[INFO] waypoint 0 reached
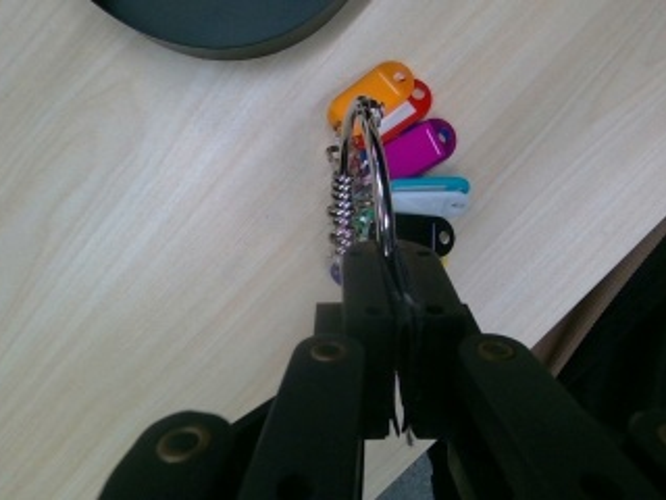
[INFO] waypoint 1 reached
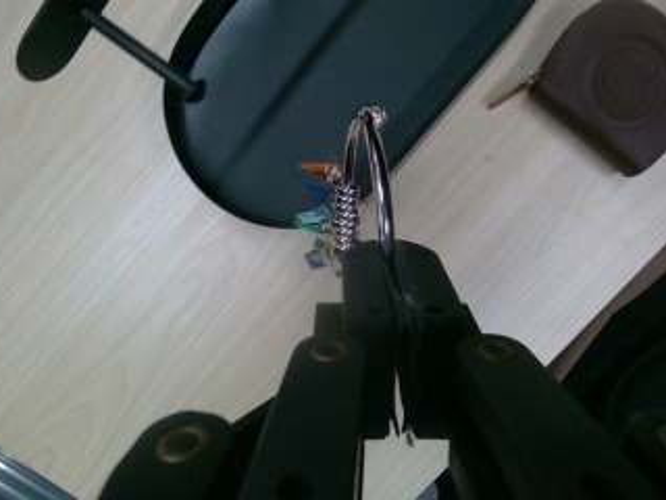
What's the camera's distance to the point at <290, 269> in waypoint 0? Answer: About 24.1 cm
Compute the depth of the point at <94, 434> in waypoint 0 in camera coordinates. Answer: About 25.6 cm
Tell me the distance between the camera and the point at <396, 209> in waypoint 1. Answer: About 32.7 cm
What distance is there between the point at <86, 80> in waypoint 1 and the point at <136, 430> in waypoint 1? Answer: About 25.6 cm
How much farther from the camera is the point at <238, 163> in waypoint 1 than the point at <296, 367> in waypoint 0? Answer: 24.8 cm
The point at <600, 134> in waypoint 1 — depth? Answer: About 30.0 cm
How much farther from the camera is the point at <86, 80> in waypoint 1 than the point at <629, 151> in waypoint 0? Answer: 6.8 cm
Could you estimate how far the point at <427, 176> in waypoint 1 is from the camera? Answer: About 32.3 cm
